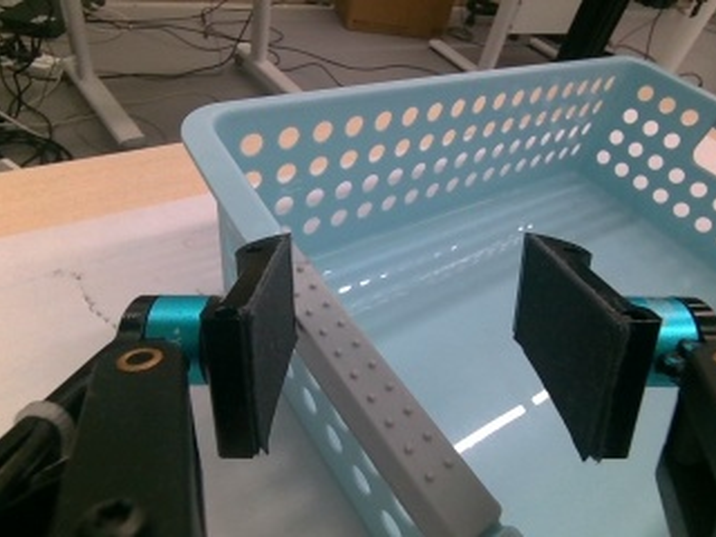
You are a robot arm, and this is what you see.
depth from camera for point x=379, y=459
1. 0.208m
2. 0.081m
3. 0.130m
2.
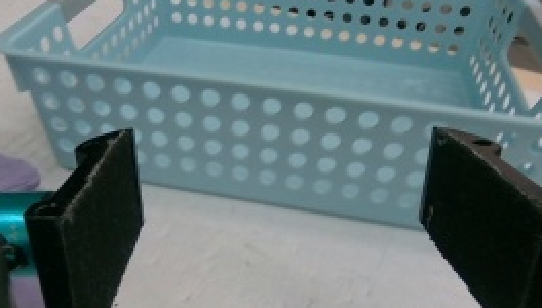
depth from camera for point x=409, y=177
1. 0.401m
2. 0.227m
2.
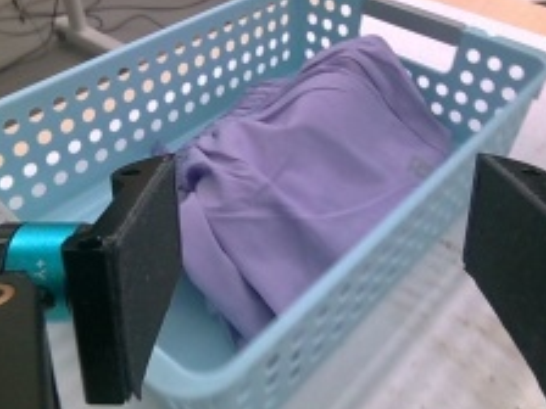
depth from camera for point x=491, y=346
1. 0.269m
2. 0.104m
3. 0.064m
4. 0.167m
1.
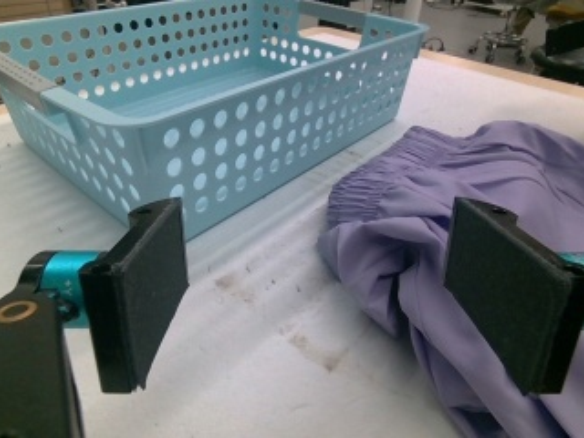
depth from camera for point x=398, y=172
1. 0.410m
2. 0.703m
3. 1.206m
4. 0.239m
4.
